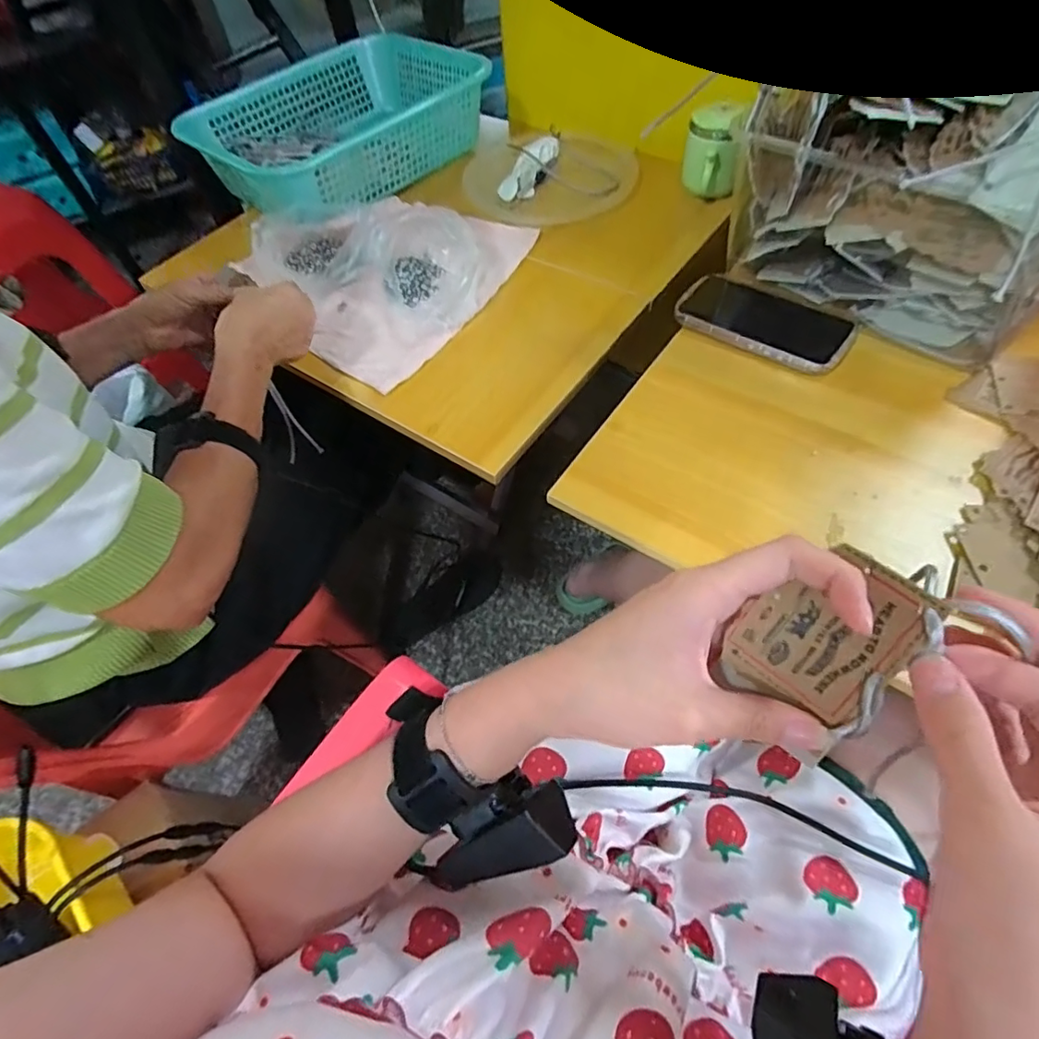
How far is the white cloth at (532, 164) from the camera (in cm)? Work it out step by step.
Opposite edges: (550, 133), (510, 202)
Actual size ≈ 11.3 cm
Apparent size = √((550 - 510)² + (202 - 133)²) = 80 px
Focal length ≈ 550 px
Distance = focal length × actual size / apparent size = 550 × 11.3 / 80 = 77.7 cm
